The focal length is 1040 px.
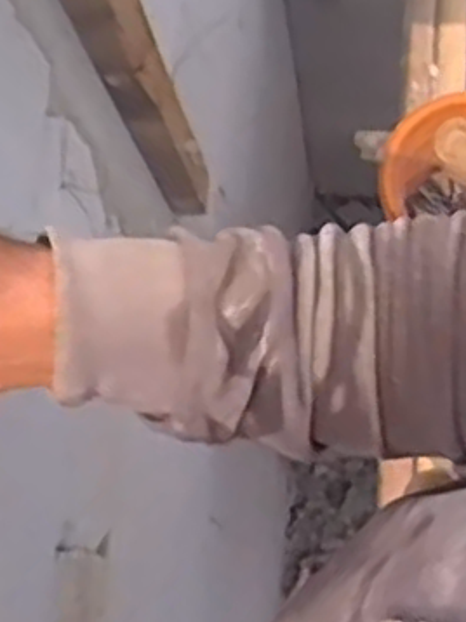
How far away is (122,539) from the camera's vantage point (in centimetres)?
172.3

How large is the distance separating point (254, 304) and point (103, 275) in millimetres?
59

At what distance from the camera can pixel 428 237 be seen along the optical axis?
43.7 cm

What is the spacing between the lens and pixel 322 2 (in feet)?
8.05

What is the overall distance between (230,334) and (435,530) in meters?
0.11

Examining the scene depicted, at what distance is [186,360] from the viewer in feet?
1.34

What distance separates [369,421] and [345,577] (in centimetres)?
6.5

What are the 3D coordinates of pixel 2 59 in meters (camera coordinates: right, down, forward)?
(-0.162, -0.179, 0.758)

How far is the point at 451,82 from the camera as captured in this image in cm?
168.3

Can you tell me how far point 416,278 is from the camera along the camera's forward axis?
0.42 meters

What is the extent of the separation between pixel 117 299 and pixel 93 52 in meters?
0.57

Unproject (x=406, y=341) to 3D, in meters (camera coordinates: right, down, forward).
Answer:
(0.071, 0.012, 0.423)

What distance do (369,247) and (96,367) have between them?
120mm

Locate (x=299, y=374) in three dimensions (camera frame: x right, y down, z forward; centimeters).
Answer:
(2.7, 2.5, 41.9)

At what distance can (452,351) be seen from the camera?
1.391 feet

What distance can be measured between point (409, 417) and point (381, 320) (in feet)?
0.17

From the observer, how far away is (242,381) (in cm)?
41.7

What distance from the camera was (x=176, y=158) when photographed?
115.2 cm
